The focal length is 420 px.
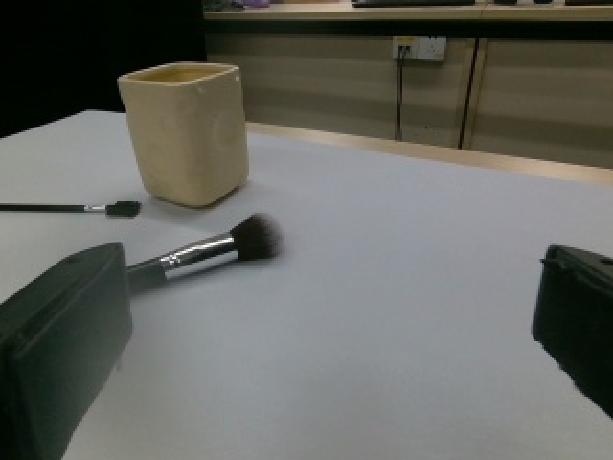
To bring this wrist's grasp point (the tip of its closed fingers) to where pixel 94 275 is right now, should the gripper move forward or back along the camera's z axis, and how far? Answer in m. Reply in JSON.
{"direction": "back", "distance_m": 0.039}

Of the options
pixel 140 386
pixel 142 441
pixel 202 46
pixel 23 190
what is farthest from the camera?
pixel 202 46

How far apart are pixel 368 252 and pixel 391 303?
0.06 meters

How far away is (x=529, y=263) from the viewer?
282 millimetres

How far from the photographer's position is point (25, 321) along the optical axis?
0.06 meters

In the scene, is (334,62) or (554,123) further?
(334,62)

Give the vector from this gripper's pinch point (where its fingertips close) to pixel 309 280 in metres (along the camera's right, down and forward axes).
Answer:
(-0.003, 0.027, 0.161)

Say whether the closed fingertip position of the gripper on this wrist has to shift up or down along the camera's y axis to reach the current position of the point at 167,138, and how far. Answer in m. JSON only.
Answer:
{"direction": "up", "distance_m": 0.079}

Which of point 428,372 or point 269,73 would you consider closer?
point 428,372

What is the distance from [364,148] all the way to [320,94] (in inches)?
46.02

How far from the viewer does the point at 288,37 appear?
1572 millimetres

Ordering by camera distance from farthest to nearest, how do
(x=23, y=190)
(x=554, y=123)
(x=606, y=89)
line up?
1. (x=554, y=123)
2. (x=606, y=89)
3. (x=23, y=190)

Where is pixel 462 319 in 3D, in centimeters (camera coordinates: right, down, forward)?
(8.9, 5.1, 24.0)

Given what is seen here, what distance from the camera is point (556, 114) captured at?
1339 mm

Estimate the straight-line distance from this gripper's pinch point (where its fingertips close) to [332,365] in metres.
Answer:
0.12

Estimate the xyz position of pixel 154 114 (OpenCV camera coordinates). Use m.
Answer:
(-0.120, -0.091, 0.323)

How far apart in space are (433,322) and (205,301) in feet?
0.45

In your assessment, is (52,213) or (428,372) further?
(52,213)

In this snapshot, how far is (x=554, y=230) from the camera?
314mm

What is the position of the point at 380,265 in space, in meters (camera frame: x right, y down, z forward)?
(0.050, 0.024, 0.286)

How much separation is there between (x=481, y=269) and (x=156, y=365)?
0.21 metres

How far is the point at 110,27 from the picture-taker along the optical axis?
4.022ft

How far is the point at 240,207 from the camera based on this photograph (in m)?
0.36

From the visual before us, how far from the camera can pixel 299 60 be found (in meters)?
1.59

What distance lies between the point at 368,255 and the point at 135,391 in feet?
0.56

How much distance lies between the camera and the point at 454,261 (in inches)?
11.27

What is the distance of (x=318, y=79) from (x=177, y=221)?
1.39 m
